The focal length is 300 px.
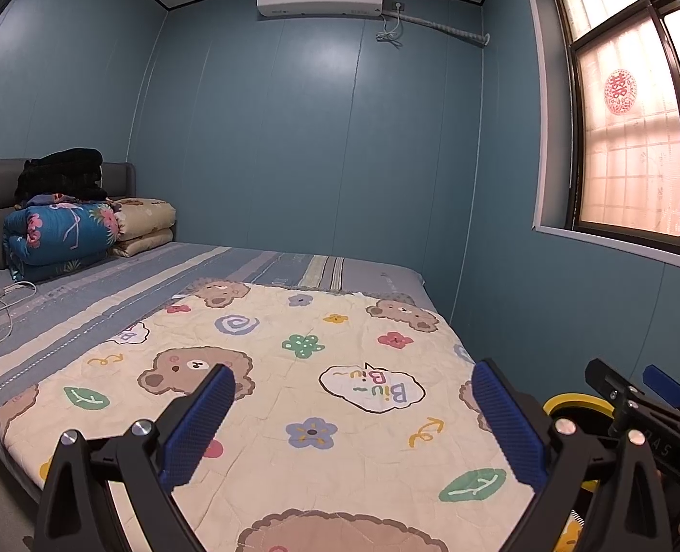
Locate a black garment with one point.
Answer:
(63, 171)

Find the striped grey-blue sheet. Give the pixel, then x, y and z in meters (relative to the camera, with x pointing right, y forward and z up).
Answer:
[126,286], at (-0.862, 0.971, -0.038)

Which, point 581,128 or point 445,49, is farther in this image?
point 445,49

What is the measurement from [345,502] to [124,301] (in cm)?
96.0

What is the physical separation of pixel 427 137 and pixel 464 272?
908mm

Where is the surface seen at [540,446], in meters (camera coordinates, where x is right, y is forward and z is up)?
(0.058, 0.061, -0.050)

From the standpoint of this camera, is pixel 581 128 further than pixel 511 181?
No

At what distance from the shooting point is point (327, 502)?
0.269 metres

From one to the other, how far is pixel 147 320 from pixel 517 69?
1.899 m

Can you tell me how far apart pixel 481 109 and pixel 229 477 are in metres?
2.182

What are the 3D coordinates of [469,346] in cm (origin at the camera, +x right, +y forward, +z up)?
(72.7, 152.8, -39.9)

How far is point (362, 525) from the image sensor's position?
0.236m

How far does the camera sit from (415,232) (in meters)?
1.843

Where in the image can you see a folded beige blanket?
(145,229)

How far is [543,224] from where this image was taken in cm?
97.4

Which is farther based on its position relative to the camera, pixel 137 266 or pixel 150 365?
pixel 137 266

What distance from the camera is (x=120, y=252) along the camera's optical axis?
1407 mm

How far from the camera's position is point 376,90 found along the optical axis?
1654 mm

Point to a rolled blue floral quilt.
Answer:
(58, 239)

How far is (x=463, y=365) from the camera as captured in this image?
61.1 centimetres

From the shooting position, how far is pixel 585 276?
2.162ft
